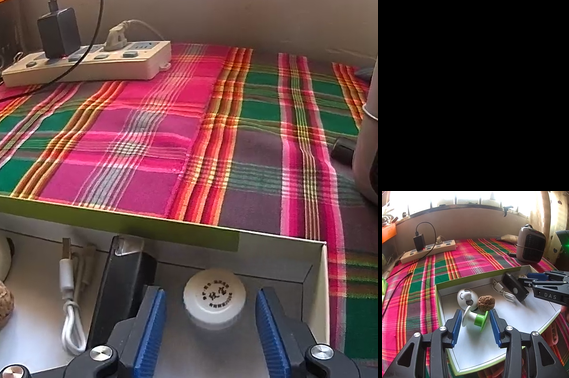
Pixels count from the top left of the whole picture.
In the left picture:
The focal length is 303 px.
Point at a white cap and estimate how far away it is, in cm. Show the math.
Location: (214, 297)
Opposite edges: (183, 299), (246, 299)
Span in the image = 246 - 183 = 63 px
Real span ≈ 2.6 cm
Depth = focal length · real span / span in the image = 303 · 2.6 / 63 = 12.5 cm
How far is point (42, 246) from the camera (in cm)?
16.2
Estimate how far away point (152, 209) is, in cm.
18.2
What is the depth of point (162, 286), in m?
0.15
